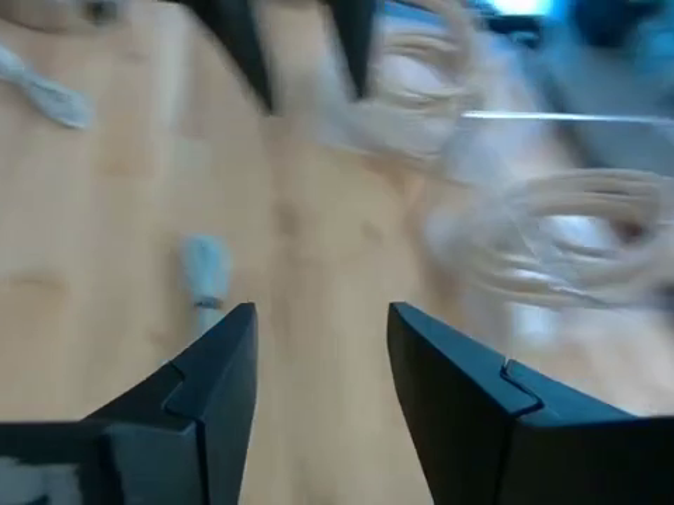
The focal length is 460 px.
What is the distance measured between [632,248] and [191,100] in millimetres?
349

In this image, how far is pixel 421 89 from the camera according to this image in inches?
15.91

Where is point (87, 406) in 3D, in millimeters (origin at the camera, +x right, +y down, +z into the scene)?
(-130, 80, 225)

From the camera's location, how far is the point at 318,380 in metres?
0.277

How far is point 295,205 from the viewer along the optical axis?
0.361 m

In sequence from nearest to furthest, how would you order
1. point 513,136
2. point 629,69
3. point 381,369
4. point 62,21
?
1. point 381,369
2. point 62,21
3. point 513,136
4. point 629,69

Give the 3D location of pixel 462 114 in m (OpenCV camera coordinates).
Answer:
(0.113, -0.126, 0.429)

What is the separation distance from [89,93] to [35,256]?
0.547ft

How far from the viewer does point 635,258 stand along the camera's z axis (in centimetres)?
28.1

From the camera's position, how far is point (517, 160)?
0.503 m

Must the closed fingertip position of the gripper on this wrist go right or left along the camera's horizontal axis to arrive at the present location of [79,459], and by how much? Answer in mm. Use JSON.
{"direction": "left", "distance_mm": 18}

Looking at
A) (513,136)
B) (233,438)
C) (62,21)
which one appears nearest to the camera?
(233,438)

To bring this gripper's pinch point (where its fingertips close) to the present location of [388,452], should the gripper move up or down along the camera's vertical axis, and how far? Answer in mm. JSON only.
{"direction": "down", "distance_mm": 97}

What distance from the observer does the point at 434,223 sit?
1.308 feet

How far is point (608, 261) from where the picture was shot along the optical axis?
0.285 meters

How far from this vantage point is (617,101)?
2774mm

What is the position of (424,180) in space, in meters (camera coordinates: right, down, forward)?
(0.080, -0.067, 0.431)

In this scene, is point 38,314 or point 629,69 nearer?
point 38,314

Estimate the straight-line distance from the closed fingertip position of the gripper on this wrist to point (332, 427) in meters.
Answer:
0.174

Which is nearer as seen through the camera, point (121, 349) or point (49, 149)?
point (121, 349)

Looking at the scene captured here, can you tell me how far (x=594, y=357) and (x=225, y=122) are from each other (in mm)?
350

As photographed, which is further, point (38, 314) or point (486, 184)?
point (486, 184)

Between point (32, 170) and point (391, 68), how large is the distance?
0.318 m

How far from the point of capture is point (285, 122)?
41.7 centimetres

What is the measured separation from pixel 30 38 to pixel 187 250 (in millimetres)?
267

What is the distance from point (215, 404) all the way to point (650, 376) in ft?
1.329

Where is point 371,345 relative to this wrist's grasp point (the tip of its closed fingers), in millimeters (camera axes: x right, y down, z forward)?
(22, 44, 196)
